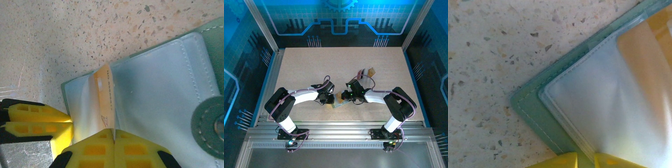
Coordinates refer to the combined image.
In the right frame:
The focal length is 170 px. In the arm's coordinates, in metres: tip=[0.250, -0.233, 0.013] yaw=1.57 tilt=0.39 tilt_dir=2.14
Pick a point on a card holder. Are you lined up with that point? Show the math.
Card holder: pixel (530, 107)
Where the gripper would land: (585, 159)
Gap right in the picture ≈ -0.026 m
Gap up in the picture ≈ 0.032 m
Picture right, in the arm's axes = (cos(yaw), sin(yaw)) = (cos(1.57), sin(1.57)) = (0.001, 1.000)
Picture up, in the arm's axes = (-sin(yaw), cos(yaw)) = (-1.000, 0.001)
Move = gap right × picture right + gap up × picture up = -0.026 × (0.001, 1.000) + 0.032 × (-1.000, 0.001) = (-0.032, -0.026) m
Target = tip + move = (0.250, -0.233) + (-0.032, -0.026) = (0.218, -0.259) m
Length of the move = √((-0.032)² + (-0.026)²) = 0.041 m
Lined up (within 0.02 m)? 0.041 ≥ 0.02, so no
